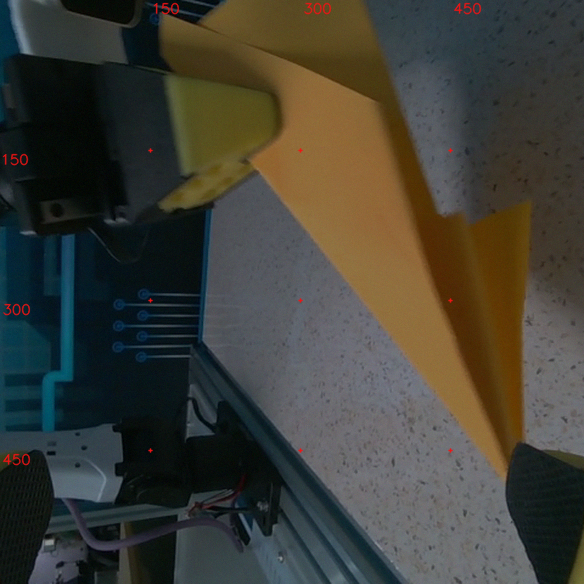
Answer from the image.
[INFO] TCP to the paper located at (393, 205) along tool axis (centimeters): 8.1
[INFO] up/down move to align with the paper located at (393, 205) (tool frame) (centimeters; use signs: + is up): +3.1
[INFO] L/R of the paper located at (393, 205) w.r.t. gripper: right
